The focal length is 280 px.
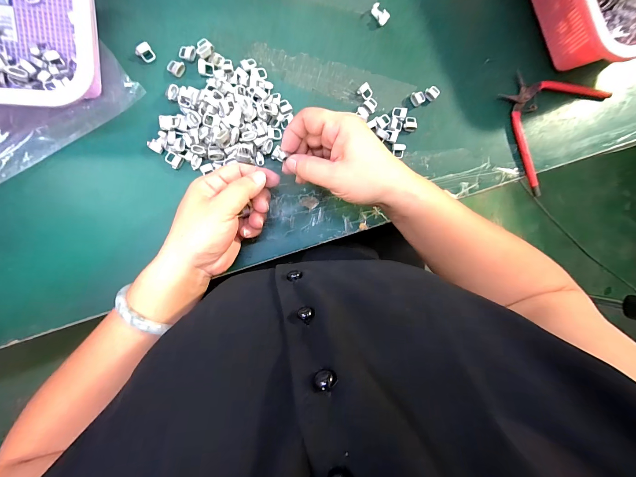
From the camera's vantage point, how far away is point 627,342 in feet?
0.690

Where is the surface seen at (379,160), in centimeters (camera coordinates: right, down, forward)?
(5.2, -6.6, 23.3)

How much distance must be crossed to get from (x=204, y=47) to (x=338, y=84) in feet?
0.489

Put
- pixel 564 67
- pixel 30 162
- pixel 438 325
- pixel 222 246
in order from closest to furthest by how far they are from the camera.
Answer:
pixel 438 325 < pixel 222 246 < pixel 30 162 < pixel 564 67

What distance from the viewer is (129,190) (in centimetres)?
29.7

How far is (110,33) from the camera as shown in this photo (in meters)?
0.287

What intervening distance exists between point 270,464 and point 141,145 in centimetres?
31.4

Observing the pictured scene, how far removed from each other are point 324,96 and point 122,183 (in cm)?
24.3

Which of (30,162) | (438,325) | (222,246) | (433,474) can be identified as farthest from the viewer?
(30,162)

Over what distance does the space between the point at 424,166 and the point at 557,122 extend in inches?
7.16

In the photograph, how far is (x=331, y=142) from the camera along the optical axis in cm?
23.4

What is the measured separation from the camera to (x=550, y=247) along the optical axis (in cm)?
127.2

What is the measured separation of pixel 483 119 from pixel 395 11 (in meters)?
0.167

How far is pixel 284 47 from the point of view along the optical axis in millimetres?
315

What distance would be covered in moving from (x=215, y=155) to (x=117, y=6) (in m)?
0.186

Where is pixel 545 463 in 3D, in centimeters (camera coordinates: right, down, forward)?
(9.9, 9.8, 12.0)

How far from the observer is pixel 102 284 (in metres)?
0.296

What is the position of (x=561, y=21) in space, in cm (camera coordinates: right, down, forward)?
(27.3, -24.4, 30.9)

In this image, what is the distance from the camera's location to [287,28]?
0.316 metres

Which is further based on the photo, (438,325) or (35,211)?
(35,211)

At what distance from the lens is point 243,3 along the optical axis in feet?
1.025

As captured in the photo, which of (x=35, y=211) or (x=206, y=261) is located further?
(x=35, y=211)

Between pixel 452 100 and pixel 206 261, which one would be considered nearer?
pixel 206 261
